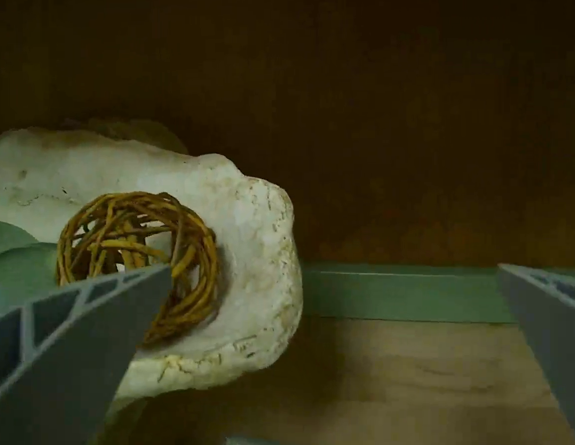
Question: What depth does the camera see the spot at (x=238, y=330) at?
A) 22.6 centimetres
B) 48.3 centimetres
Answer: A

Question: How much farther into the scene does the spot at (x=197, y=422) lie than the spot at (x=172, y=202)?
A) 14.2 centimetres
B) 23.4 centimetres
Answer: A

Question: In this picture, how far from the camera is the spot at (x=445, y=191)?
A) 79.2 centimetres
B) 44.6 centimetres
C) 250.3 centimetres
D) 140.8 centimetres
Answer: B

